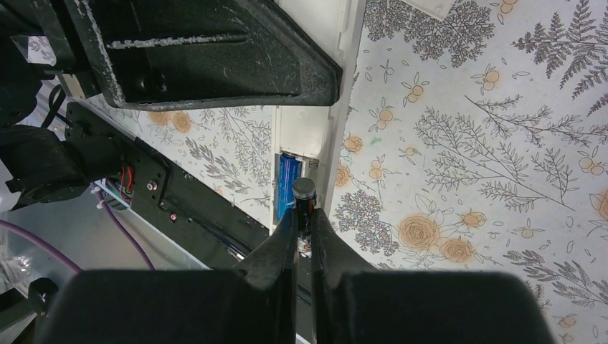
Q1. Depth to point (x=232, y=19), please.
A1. 10.2 cm

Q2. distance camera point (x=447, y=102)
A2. 28.2 cm

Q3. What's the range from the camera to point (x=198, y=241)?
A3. 45.0 cm

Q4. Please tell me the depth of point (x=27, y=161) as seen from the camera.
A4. 33.2 cm

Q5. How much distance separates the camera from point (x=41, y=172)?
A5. 33.8 cm

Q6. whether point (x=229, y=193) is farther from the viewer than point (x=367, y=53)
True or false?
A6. true

